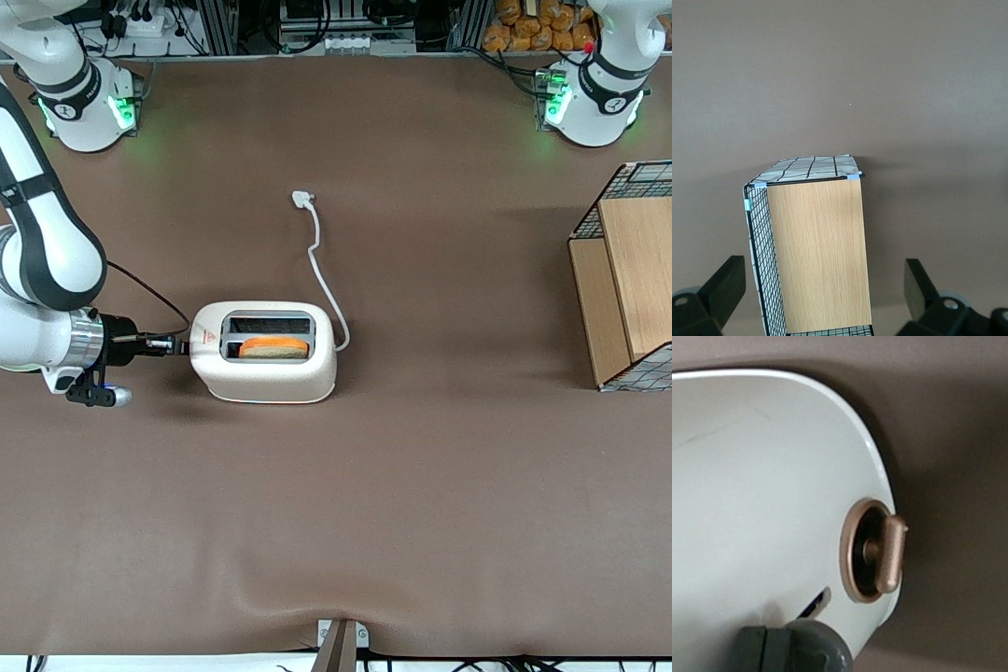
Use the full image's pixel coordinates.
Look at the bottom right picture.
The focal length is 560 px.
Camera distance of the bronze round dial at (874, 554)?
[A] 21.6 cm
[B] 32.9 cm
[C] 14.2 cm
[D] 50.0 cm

A

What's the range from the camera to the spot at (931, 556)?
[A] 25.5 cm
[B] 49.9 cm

A

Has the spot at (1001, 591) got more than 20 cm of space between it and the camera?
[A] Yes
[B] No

A

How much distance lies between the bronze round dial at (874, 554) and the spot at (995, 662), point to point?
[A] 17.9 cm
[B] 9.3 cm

B

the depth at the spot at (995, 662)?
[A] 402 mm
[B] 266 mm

B

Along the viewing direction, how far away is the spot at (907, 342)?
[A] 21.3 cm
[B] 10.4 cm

A

